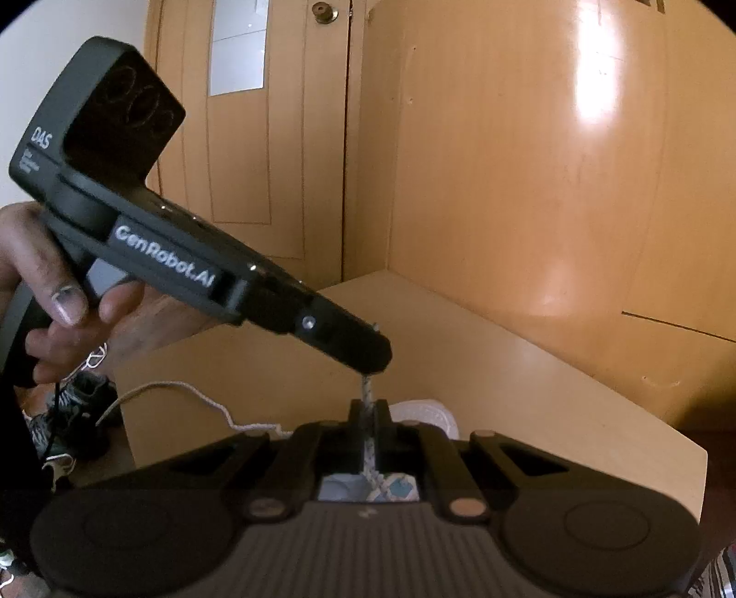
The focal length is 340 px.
I'd like to know how much farther the surface at (336, 196) is than the surface at (659, 338) from where the camera is. I need it in mm. No need to be exact. Say it as you would aloud.
five hundred seventy-two millimetres

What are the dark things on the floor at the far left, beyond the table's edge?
Shoes with laces

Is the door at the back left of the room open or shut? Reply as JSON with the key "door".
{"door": "shut"}

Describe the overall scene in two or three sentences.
A hand on the left holds a black gripper device above a light brown tabletop, and the jaws of another black gripper fill the bottom of the view. A pale cord lies across the surface, with a whitish item partly hidden behind the jaws. Orange-brown wooden panels and a door stand in the background.

What distance is the surface at (454, 244) from the camera at? I need it in mm. No need to be exact. Say it as you would aloud.
five hundred seventy-four millimetres

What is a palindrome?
A palindrome is a word or phrase that reads the same forwards and backwards, such as "level".

From this vantage point, how far off is the table at (529, 382)? I need it in mm. No need to be exact. Say it as you would aloud.
four hundred twenty-eight millimetres

